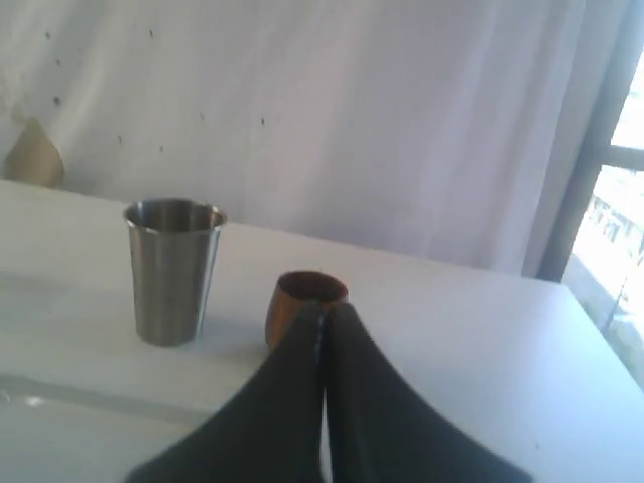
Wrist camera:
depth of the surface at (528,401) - 18 inches.
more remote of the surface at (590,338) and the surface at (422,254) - The surface at (422,254).
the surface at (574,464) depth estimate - 16 inches.
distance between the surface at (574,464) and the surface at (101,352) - 16 inches.
